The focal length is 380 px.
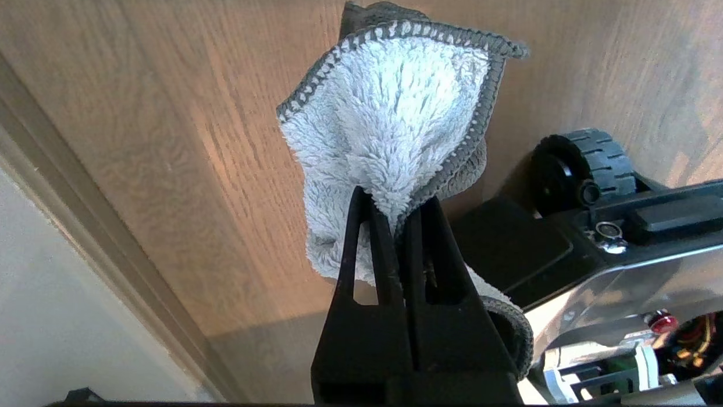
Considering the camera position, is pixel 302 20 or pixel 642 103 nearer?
pixel 302 20

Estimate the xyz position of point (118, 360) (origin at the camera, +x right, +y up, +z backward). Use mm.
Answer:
(-294, -190, -453)

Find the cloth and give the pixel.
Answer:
(390, 114)

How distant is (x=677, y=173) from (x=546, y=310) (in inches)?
19.27

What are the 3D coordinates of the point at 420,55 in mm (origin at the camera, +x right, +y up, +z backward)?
(13, 34, -88)

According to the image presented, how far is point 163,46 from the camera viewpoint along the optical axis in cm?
37.2

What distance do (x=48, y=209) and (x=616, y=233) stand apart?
21.78 inches

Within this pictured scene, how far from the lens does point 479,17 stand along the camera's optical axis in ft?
1.381

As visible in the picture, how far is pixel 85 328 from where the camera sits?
0.409m

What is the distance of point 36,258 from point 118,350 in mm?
161

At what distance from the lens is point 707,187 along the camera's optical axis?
1.266 feet

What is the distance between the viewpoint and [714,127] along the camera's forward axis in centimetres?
59.3

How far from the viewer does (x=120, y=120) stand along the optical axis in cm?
40.5

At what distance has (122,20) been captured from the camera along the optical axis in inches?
13.83

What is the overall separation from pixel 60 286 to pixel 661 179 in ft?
2.828

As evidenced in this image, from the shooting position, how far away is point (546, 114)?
519 millimetres

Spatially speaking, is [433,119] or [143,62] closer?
[433,119]

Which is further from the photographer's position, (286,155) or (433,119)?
(286,155)
